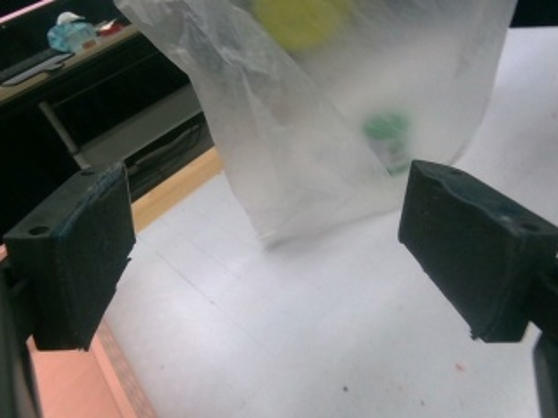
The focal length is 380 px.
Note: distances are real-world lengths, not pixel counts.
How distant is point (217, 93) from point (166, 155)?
1921 millimetres

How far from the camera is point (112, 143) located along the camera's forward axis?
62.79 inches

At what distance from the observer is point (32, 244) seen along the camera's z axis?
2.60 inches

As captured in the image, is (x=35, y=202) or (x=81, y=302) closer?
(x=81, y=302)

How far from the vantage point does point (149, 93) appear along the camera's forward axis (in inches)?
65.03

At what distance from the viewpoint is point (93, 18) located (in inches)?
54.86

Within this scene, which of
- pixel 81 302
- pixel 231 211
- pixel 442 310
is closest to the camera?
pixel 81 302

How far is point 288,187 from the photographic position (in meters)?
0.27

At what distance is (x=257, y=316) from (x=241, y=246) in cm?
7.9

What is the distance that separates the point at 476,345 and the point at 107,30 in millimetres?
1347

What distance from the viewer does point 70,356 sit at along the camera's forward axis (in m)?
0.29

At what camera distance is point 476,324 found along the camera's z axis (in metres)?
0.09

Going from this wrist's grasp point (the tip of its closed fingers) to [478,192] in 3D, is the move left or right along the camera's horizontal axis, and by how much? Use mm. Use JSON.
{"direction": "right", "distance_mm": 50}

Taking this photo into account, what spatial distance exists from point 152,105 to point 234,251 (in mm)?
1530

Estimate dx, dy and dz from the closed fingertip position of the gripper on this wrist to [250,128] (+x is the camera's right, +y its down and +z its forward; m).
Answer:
(-0.014, -0.046, 0.125)

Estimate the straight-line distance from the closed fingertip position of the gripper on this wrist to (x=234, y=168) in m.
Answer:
0.15

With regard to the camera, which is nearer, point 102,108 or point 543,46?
point 543,46

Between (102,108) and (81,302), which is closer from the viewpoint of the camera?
(81,302)

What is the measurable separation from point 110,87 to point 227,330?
1.53 metres

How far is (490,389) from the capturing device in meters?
0.20

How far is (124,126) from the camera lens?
161.1 cm

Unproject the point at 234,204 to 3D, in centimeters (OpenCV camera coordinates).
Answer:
(-4.7, -0.5, 39.0)

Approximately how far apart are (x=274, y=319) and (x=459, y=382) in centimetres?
11.8

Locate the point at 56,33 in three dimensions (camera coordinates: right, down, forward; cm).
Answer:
(-70.0, -55.3, 113.1)

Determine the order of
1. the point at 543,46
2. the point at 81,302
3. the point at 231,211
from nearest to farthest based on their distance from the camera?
1. the point at 81,302
2. the point at 231,211
3. the point at 543,46

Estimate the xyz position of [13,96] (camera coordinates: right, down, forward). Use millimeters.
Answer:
(-649, -275, 868)

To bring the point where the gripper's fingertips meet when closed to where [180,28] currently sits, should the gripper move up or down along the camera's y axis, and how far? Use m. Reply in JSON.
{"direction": "up", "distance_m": 0.090}
